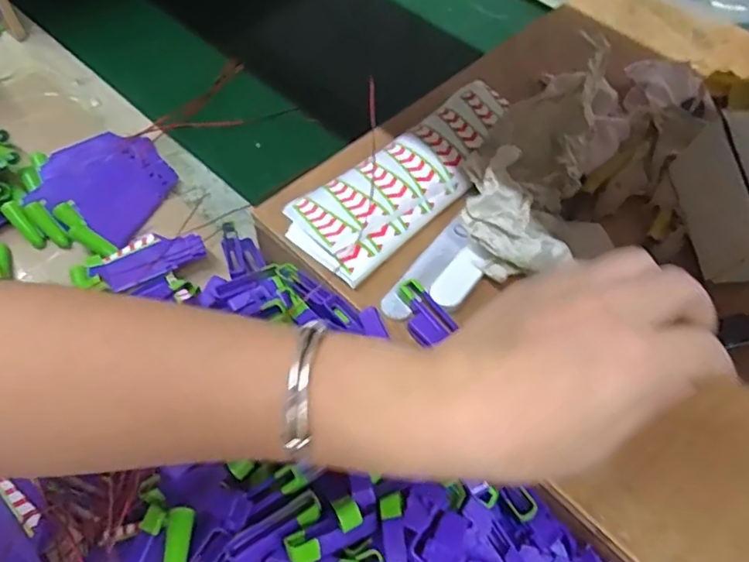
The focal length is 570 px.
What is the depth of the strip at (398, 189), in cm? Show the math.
Edge pixels: (310, 255), (498, 93)
Actual size: about 16.5 cm
Size in pixels = sqrt((498 - 310)^2 + (255 - 93)^2) = 248 px
Distance = focal length * actual size / size in pixels = 570 * 16.5 / 248 = 37.9 cm
